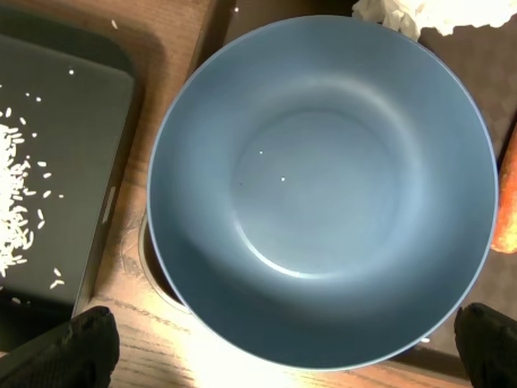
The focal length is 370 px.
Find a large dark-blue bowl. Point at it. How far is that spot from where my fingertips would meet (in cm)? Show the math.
Where the fingertips would meet: pixel (280, 325), depth: about 9.5 cm
Large dark-blue bowl: pixel (322, 179), depth: about 25.2 cm
Forward = object depth - fingertip depth = 25.2 - 9.5 = 15.7 cm
Right of the fingertips: about 2.7 cm
Down from the fingertips: about -4.5 cm
Total distance = sqrt(forward^2 + right^2 + down^2) = sqrt(15.7^2 + 2.7^2 + (-4.5)^2) = 16.6 cm
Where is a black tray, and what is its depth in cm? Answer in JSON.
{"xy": [82, 117], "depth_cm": 23.6}
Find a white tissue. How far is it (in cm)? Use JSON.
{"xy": [408, 11], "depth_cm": 23.4}
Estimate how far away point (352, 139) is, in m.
0.253
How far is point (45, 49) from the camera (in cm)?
23.2
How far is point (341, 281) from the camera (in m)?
0.254
